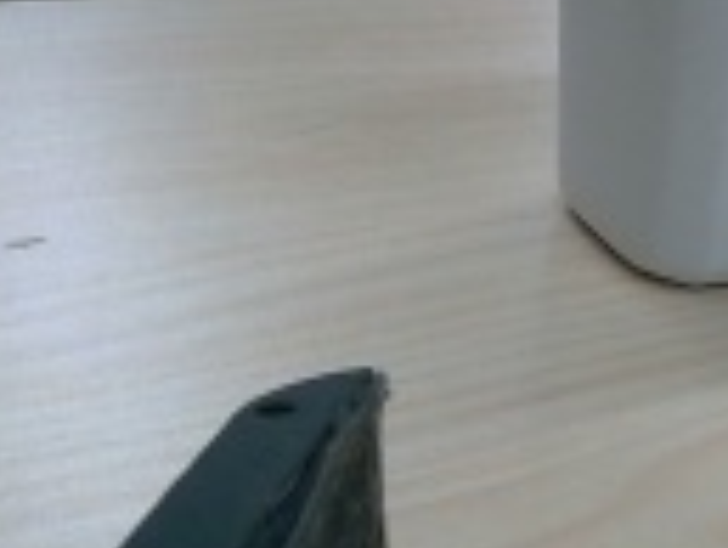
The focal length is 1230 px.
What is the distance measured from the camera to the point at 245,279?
0.277 metres

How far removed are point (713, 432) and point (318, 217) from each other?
122 mm

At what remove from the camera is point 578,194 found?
0.954 ft

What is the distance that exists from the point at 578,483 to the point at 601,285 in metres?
0.073

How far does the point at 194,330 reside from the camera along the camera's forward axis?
25.7cm

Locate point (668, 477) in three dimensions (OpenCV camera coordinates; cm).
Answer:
(5.3, 3.5, 20.6)

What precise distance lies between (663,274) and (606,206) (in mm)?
21

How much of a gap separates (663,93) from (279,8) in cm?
24.7

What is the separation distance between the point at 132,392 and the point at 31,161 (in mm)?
121

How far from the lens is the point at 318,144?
0.348 metres

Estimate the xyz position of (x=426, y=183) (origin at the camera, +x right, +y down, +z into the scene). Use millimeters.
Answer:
(17, -23, 323)

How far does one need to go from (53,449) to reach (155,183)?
11.5 cm

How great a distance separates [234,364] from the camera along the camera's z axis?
0.803 ft

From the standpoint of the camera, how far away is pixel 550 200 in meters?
0.311

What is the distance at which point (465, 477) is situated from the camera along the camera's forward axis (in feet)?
0.686

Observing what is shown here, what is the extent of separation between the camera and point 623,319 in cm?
25.5

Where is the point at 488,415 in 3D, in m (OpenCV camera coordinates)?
(0.023, 0.026, 0.225)

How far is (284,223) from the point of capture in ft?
0.994
